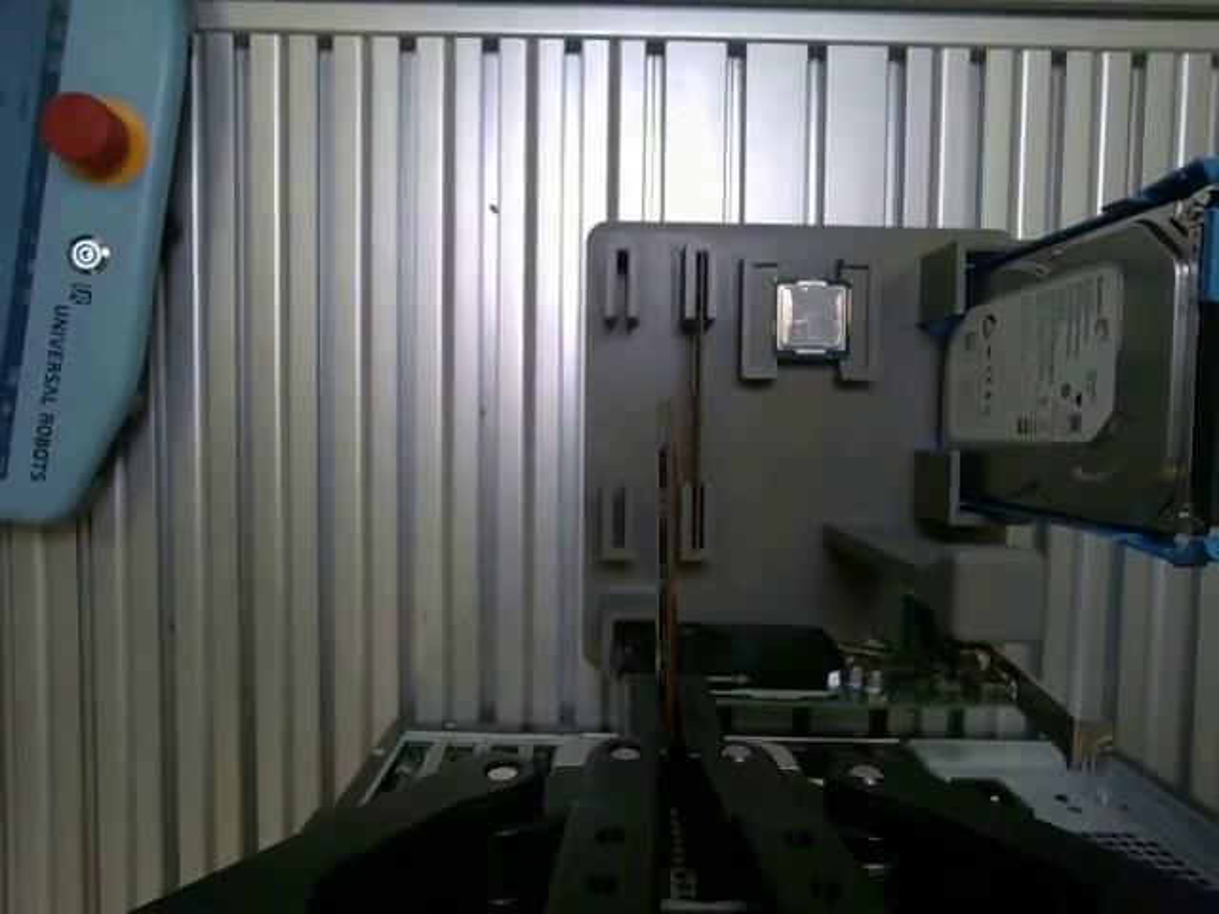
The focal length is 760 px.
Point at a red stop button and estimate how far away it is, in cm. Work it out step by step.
Position in the image: (86, 134)
Opposite edges: (71, 162), (101, 101)
Apparent size = sqrt((101 - 71)^2 + (162 - 101)^2) = 68 px
True size: about 2.8 cm
Depth = focal length * true size / apparent size = 760 * 2.8 / 68 = 31.3 cm
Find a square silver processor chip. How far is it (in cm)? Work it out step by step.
Position in the image: (810, 305)
Opposite edges: (812, 280), (812, 358)
Apparent size = 358 - 280 = 78 px
True size: about 3.6 cm
Depth = focal length * true size / apparent size = 760 * 3.6 / 78 = 35.1 cm
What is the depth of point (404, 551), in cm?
37.0
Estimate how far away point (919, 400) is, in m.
0.362
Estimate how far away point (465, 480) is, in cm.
36.9
